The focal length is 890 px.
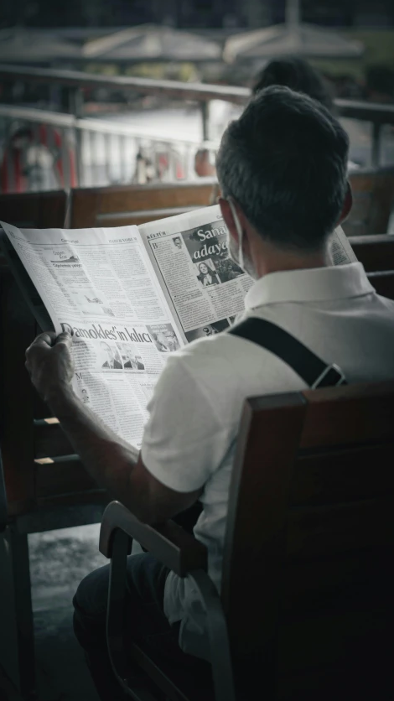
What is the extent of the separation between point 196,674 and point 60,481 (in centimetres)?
67

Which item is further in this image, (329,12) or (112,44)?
(329,12)

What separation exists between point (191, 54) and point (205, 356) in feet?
60.4

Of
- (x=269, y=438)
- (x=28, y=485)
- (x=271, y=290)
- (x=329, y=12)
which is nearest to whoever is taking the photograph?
(x=269, y=438)

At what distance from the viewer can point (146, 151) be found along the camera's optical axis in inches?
196

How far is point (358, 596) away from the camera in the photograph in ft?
3.83

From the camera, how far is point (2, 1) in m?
28.6

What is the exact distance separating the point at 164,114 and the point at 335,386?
20.7 meters

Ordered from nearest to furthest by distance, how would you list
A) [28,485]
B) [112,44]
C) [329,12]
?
[28,485], [112,44], [329,12]

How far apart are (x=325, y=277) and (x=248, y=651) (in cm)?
50

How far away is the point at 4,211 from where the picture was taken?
2576 millimetres

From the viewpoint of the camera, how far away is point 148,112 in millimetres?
21337

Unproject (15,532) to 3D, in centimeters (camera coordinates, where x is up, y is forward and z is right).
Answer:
(-38, 188, -38)

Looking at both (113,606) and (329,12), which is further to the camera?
(329,12)

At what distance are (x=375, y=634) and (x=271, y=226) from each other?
0.57 meters

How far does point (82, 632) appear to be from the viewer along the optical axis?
4.90 ft

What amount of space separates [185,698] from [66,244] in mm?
815

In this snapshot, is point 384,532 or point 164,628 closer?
point 384,532

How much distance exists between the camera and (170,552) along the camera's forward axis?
3.84ft

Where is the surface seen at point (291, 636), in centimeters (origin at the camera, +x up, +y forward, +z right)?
(-37, 114, 12)

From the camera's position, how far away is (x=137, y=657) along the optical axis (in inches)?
54.4

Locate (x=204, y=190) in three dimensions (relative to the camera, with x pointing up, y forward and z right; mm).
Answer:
(508, 2825, 23)

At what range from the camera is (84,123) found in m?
5.41
